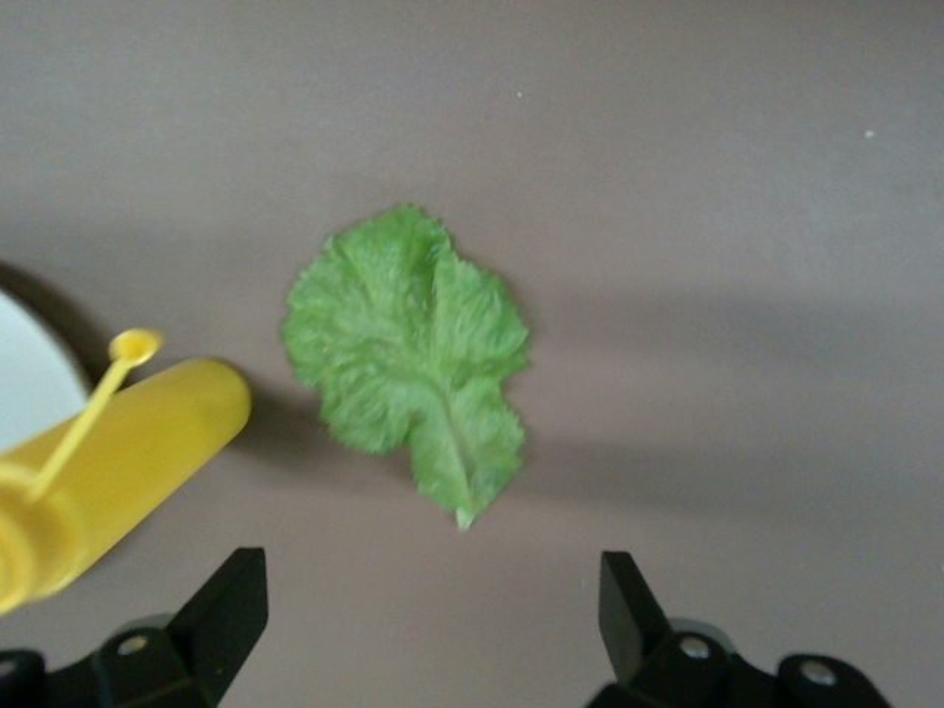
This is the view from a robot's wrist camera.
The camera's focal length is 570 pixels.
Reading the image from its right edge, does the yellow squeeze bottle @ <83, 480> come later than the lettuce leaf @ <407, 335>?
yes
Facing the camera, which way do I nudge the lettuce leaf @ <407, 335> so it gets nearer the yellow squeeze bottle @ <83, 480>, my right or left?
right
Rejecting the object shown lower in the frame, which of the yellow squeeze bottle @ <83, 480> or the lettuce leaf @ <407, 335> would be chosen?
the lettuce leaf
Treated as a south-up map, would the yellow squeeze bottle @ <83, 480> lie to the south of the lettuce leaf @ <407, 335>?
no
